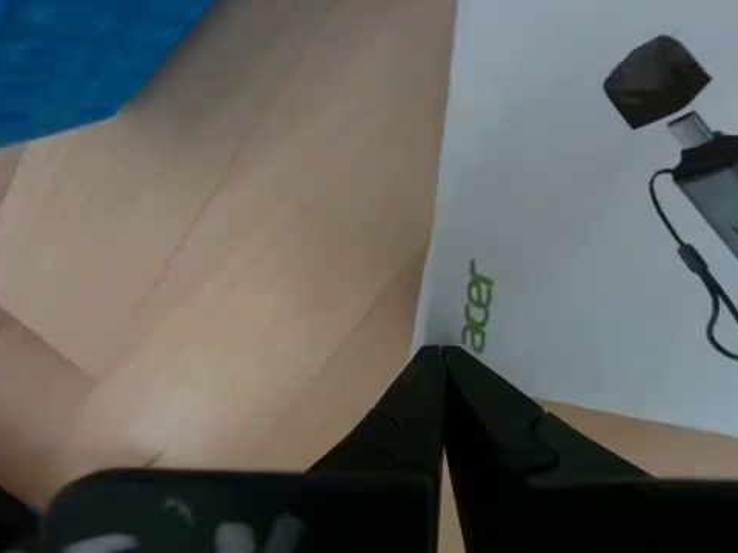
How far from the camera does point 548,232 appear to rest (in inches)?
3.77

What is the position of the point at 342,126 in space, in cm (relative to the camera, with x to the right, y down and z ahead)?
(-0.5, -3.0, 9.9)

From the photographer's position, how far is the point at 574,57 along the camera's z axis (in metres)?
0.088

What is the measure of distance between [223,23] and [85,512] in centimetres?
9.1

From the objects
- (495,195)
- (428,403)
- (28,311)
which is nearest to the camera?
(428,403)

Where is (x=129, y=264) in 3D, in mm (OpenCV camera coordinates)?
(-54, -3, 113)

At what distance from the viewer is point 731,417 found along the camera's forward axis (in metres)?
0.097

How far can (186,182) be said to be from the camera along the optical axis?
106mm

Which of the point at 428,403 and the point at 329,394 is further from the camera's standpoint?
the point at 329,394

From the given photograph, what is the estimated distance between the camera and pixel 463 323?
0.103m

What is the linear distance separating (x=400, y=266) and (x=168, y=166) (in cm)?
5.4

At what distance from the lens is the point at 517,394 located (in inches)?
3.10

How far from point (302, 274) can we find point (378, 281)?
0.054 feet

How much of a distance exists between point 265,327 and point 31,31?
0.217 ft

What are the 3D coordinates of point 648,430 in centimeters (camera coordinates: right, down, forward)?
(5.8, 3.2, 10.1)

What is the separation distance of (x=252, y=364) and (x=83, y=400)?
4.6 centimetres

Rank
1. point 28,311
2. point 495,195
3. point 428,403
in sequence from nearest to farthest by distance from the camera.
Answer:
point 428,403 → point 495,195 → point 28,311

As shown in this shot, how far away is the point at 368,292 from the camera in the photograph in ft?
0.346

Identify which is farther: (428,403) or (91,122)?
(91,122)

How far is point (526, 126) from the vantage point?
93 millimetres

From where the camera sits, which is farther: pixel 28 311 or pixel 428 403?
pixel 28 311

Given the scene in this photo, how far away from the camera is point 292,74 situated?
98mm

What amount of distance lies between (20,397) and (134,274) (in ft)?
0.156
